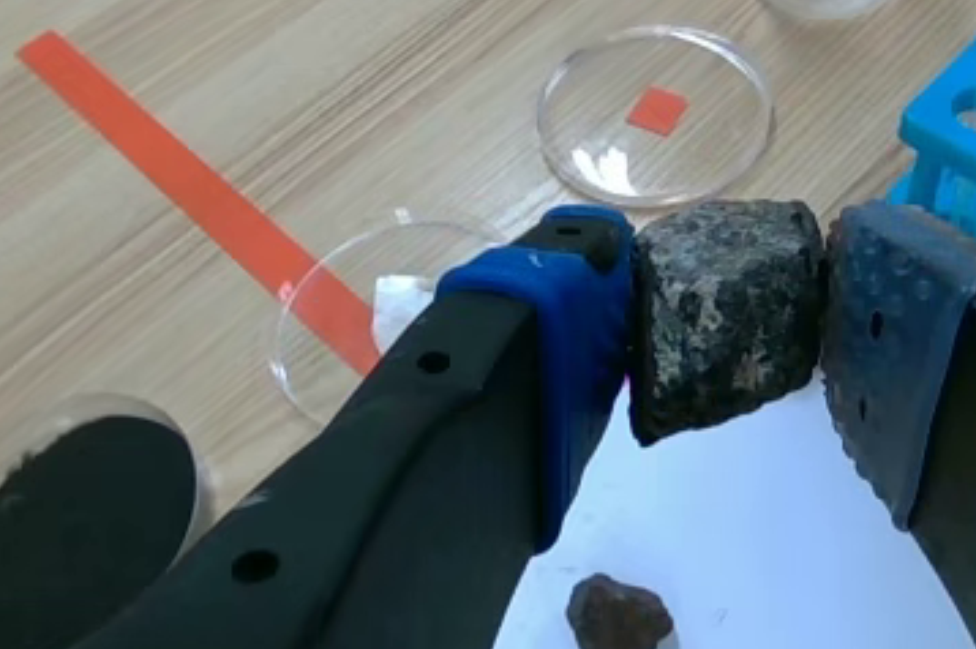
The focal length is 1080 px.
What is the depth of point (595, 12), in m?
0.46
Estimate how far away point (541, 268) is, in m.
0.12
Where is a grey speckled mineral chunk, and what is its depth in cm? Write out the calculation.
Pixel: (729, 271)
Opposite edges: (727, 203), (727, 418)
Size in the image = 418 − 203 = 215 px
True size ≈ 2.9 cm
Distance from the camera = focal length × true size ÷ size in the image = 1080 × 2.9 ÷ 215 = 14.6 cm
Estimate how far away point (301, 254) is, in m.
0.40
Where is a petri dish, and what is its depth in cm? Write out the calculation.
Pixel: (658, 115)
Opposite edges: (538, 117), (772, 117)
Size in the image = 772 − 538 = 234 px
True size ≈ 9.3 cm
Distance from the camera = focal length × true size ÷ size in the image = 1080 × 9.3 ÷ 234 = 42.9 cm
